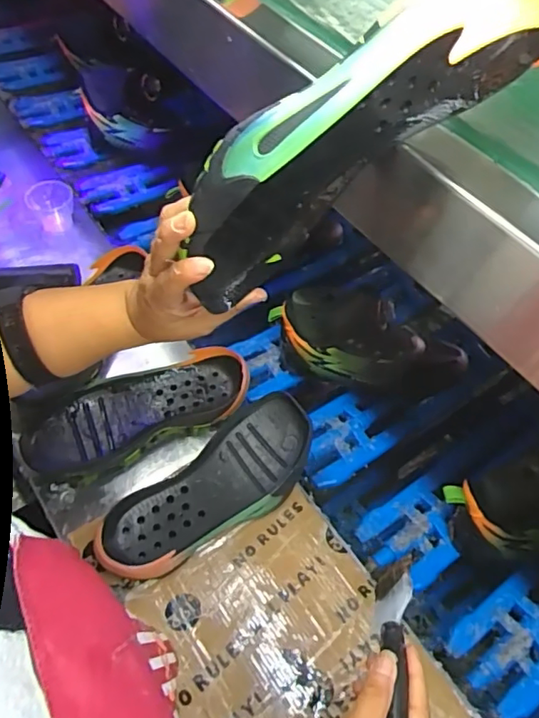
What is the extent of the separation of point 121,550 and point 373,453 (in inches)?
12.48

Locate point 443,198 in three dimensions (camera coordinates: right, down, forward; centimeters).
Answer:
(14.2, -13.1, 46.0)

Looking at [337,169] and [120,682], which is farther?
[337,169]

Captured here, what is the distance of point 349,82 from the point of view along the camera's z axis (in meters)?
0.287

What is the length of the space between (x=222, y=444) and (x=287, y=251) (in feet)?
0.930

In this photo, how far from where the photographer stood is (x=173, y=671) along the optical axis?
0.405 meters

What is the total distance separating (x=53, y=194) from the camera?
32.57 inches

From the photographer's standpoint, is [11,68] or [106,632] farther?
[11,68]

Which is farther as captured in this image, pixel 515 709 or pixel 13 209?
pixel 13 209

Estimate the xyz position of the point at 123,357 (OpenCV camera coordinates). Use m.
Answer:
(-0.181, -0.001, 0.700)

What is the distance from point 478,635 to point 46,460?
18.97 inches

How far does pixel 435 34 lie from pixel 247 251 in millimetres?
173

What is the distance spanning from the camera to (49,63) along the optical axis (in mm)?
1149

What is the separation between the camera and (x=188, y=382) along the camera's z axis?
2.186 ft

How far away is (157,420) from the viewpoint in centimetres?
63.7

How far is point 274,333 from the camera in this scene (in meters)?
0.792

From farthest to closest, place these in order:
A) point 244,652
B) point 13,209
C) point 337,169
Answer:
point 13,209, point 244,652, point 337,169

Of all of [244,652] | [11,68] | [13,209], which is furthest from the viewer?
[11,68]

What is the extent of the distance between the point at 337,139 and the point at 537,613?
53.3cm

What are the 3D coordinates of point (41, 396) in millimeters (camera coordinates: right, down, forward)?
(-256, 42, 636)

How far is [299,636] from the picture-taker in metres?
0.533

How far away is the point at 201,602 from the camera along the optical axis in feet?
1.793

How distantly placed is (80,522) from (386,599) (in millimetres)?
319
